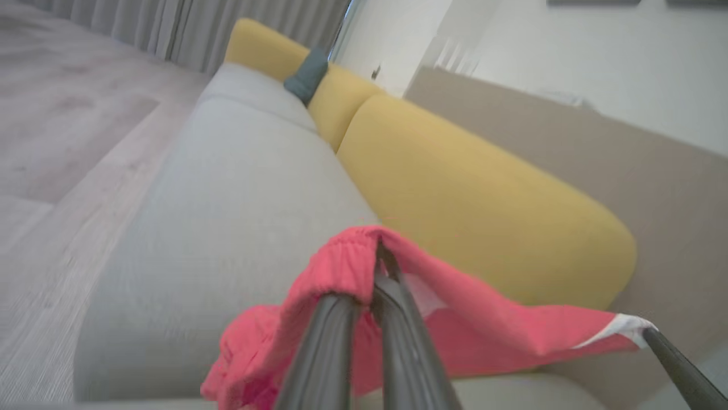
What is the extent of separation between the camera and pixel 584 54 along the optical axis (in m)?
1.060

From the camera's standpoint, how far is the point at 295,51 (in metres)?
2.173

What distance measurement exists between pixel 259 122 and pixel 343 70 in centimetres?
104.8

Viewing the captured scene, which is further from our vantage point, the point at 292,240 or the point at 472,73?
the point at 472,73

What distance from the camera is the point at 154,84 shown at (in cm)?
190.3

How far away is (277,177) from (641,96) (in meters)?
1.191

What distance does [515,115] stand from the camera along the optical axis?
0.966 metres

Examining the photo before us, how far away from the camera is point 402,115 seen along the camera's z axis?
3.349 feet

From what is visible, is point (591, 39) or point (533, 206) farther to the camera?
point (591, 39)

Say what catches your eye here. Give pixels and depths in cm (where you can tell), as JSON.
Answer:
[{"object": "garment", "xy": [483, 329]}, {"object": "grey sofa seat", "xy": [228, 216], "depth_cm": 47.9}]

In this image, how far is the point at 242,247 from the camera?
1.424 ft

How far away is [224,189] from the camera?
0.544 metres

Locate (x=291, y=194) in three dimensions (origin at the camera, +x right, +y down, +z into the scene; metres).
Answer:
(-0.167, -0.053, 0.644)

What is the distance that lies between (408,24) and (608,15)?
3.574 ft

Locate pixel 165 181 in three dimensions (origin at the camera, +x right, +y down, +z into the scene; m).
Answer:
(-0.381, -0.069, 0.526)

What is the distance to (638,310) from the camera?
577mm

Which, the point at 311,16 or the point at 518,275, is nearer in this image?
the point at 518,275

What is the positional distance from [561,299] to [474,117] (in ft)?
2.793
